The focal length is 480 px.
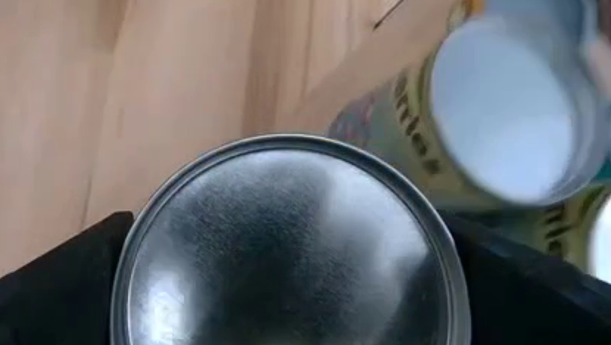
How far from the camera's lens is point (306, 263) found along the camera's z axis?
0.350 ft

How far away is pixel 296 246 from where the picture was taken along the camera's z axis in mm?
107

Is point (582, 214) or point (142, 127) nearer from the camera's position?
point (582, 214)

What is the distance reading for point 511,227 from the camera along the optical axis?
20.3 centimetres

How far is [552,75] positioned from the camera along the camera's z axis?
0.592 ft

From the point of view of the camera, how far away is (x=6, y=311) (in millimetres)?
59

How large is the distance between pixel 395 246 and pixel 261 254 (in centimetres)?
2.9

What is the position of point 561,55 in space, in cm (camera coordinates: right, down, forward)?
(9.1, -4.3, 18.4)

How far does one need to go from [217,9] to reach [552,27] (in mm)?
253

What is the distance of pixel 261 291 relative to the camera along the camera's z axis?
10.4 cm

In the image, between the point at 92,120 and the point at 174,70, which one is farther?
the point at 174,70

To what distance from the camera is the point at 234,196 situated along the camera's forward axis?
10.5cm

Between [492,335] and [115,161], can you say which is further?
[115,161]

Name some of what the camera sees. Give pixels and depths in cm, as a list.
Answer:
- silver-topped can (290, 276): 10.6 cm

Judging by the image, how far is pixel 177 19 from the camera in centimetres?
39.0

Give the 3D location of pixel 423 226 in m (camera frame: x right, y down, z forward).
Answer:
(0.025, 0.012, 0.109)

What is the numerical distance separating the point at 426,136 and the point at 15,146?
31.0cm

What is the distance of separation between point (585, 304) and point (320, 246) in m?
0.050
